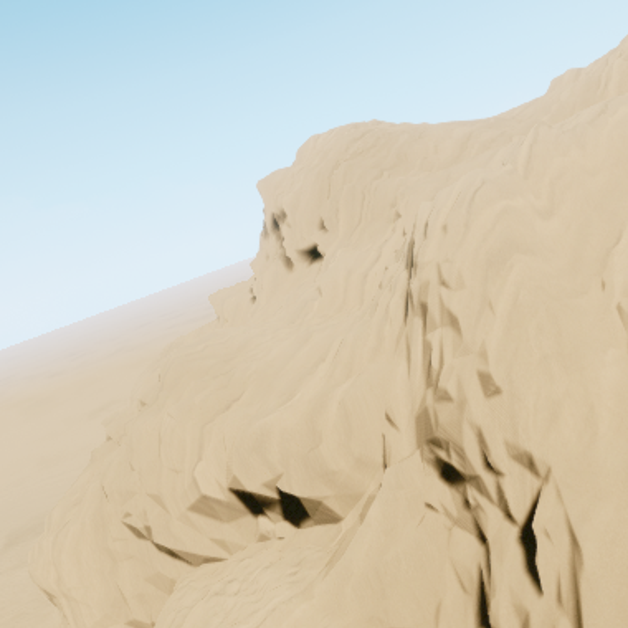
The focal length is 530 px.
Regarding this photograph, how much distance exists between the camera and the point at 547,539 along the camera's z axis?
10406 millimetres

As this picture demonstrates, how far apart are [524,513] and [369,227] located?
13437 millimetres

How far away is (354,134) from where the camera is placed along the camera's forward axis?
2749cm

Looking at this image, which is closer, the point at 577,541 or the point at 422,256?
the point at 577,541

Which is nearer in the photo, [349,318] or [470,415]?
[470,415]

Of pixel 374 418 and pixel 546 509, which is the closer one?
pixel 546 509

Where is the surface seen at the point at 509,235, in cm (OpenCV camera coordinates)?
(489, -195, 1286)

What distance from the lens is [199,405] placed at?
1713cm

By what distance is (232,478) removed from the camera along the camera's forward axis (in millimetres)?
15764

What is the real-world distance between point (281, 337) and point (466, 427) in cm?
891

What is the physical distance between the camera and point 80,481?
2129 cm

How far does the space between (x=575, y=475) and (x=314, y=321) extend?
37.2 feet

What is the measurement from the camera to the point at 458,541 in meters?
13.4

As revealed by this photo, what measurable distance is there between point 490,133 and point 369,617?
18878 mm

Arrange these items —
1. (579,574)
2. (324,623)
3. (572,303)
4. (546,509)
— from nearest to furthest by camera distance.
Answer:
(579,574) < (546,509) < (572,303) < (324,623)

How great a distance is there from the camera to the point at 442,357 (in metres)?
13.4

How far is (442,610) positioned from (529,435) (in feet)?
18.6

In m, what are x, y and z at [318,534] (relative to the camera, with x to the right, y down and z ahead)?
(0.17, 7.22, 17.11)

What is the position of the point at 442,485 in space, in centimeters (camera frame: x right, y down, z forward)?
(346, 460, 1385)

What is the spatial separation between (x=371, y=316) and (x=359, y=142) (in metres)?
13.0

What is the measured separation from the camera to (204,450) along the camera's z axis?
16267 millimetres

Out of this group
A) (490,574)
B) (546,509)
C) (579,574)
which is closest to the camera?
(579,574)

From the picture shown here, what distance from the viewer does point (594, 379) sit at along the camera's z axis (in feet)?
37.8
